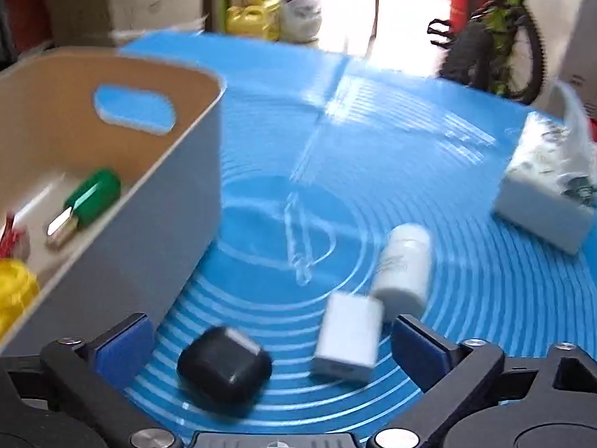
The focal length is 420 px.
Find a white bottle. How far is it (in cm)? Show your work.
Location: (404, 270)
Edges: (376, 267), (431, 279)
Size in the image = √((431 − 376)² + (279 − 267)²) = 56 px
True size ≈ 3.7 cm
Distance = focal length × true size / size in the image = 420 × 3.7 / 56 = 27.8 cm
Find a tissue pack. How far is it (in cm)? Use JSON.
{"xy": [551, 190], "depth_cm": 29.3}
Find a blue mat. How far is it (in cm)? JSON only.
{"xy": [335, 123], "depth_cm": 43.4}
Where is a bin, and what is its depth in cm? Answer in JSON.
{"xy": [191, 179], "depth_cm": 23.0}
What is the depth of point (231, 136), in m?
0.414
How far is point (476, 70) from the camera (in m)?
0.610
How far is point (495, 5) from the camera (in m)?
0.783
